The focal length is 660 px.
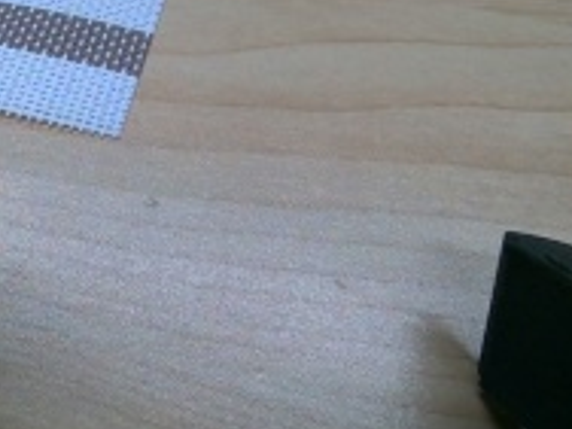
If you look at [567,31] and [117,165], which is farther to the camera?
[567,31]

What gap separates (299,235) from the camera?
0.115 m

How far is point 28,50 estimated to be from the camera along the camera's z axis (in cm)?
12.4

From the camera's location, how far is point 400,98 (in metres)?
0.134

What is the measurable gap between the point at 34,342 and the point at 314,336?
0.144 ft

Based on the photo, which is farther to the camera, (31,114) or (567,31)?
(567,31)

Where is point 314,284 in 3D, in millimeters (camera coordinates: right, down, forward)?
(4, 11, 112)

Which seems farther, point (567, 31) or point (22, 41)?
point (567, 31)

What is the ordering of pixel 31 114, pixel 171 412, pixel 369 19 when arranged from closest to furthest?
pixel 171 412 → pixel 31 114 → pixel 369 19

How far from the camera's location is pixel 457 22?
14.7cm

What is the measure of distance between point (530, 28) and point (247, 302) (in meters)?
0.087

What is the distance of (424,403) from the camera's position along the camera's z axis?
10.6cm

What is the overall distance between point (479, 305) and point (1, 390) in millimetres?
77

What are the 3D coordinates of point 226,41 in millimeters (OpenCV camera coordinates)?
(-12, -35, 134)

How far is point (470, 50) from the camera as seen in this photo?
143 millimetres

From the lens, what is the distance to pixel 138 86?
0.125 m

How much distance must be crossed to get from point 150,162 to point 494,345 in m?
0.062

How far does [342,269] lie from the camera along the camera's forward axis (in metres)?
0.114

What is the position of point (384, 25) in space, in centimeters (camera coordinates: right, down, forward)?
(2.0, -3.9, 14.3)

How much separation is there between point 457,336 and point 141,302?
5.1 centimetres

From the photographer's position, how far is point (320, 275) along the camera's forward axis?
4.43 inches

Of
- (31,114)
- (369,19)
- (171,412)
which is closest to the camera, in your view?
(171,412)
